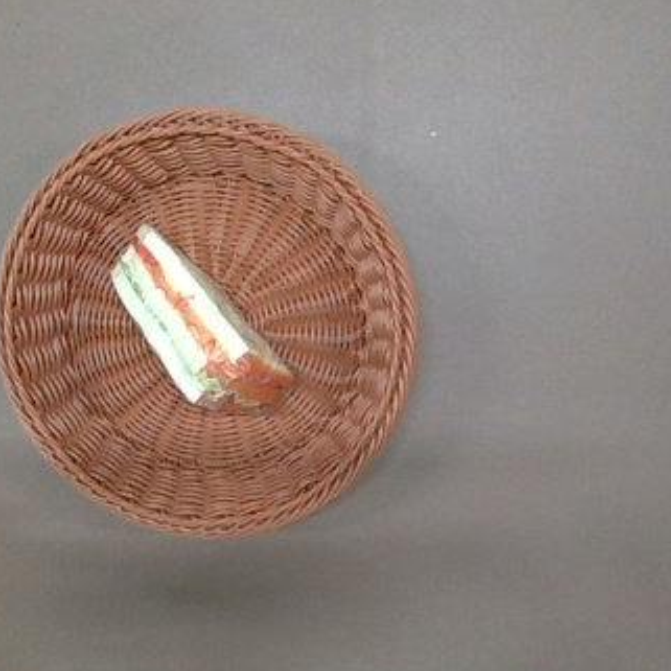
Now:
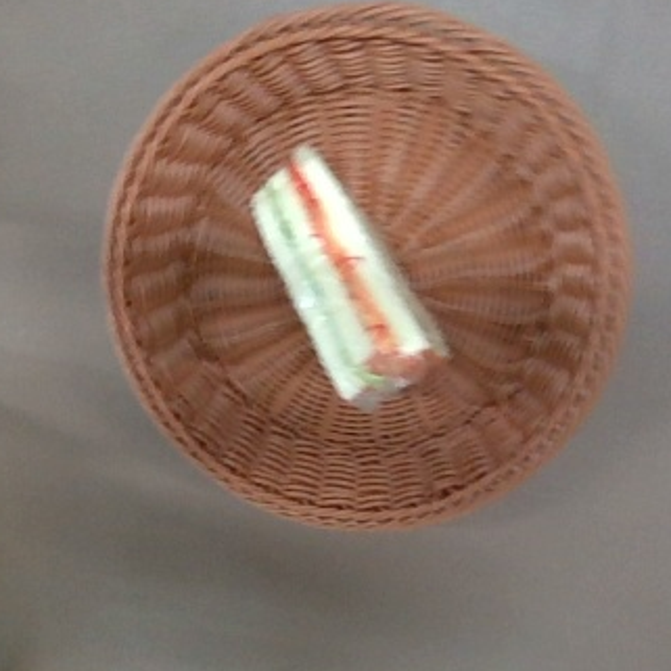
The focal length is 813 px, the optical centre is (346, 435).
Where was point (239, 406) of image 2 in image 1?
[129, 450]
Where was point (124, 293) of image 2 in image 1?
[16, 363]
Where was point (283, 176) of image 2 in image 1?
[131, 251]
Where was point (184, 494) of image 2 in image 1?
[96, 540]
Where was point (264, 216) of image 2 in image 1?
[120, 284]
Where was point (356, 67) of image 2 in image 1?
[174, 161]
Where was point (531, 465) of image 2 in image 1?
[372, 450]
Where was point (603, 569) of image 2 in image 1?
[466, 544]
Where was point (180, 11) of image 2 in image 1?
[36, 142]
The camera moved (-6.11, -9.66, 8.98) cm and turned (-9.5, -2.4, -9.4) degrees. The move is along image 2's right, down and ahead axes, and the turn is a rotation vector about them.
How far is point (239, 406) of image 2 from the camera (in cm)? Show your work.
Same point in image 1: (129, 450)
Lens distortion: small
Corrected for the turn = (129, 450) rotated by (9.5, 2.4, 9.4) degrees = (174, 282)
Parallax in y = 282 - 406 = -124 px
Pixels from centre = 282 - 435 = -153 px
Depth = (focal length * move down - pixels from centre * move ahead) / parallax = (813 * (-9.66) - (-153) * 8.98) / (-124) = (-7853.58 - (-1373.94)) / (-124) = -6479.64 / (-124) = 52.3 cm
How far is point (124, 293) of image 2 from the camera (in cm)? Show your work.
Same point in image 1: (16, 363)
Lens distortion: small
Corrected for the turn = (16, 363) rotated by (9.5, 2.4, 9.4) degrees = (72, 175)
Parallax in y = 175 - 293 = -118 px
Pixels from centre = 175 - 435 = -260 px
Depth = (focal length * move down - pixels from centre * move ahead) / parallax = (813 * (-9.66) - (-260) * 8.98) / (-118) = (-7853.58 - (-2334.8)) / (-118) = -5518.78 / (-118) = 46.8 cm
